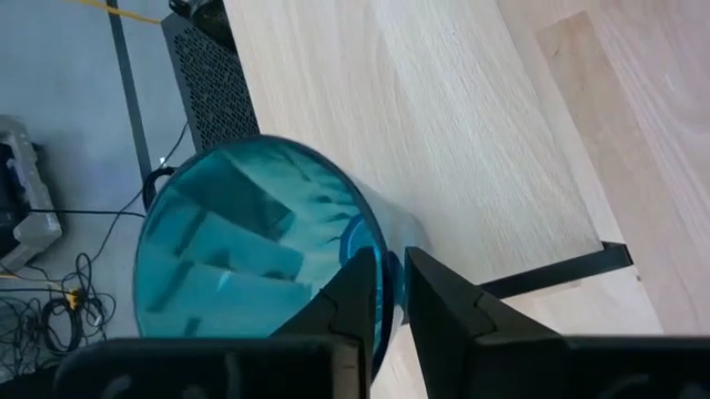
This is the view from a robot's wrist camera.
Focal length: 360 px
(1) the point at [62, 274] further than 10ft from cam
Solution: No.
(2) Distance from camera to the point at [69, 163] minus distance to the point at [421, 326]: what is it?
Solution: 6.1ft behind.
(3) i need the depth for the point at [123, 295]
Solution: Roughly 5.7ft from the viewpoint.
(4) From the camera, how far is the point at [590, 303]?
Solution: The point at [590, 303] sits about 1.1ft away.
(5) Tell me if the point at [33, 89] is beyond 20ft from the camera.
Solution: No.
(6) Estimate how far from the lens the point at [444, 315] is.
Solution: 0.2ft or so.
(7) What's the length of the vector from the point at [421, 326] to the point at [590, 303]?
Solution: Somewhere around 1.0ft.
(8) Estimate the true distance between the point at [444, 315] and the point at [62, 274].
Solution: Somewhere around 8.0ft.
